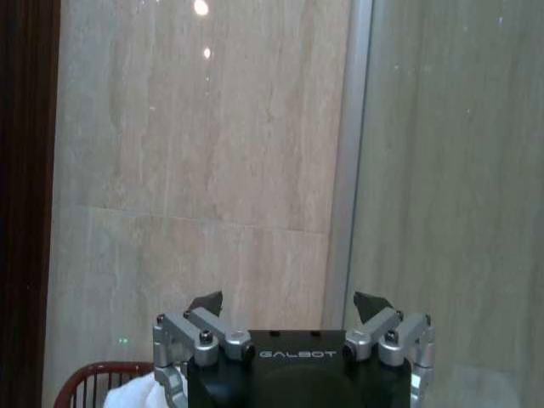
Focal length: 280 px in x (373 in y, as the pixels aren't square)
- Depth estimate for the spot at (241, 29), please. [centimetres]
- 50.8 centimetres.
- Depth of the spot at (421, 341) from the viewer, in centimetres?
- 16.0 centimetres.
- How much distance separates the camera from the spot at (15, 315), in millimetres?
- 437 millimetres.
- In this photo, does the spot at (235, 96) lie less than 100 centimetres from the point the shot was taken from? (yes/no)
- Yes.
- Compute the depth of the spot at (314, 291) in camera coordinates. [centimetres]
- 55.7 centimetres.
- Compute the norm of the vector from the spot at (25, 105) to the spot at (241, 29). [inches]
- 14.4 inches.
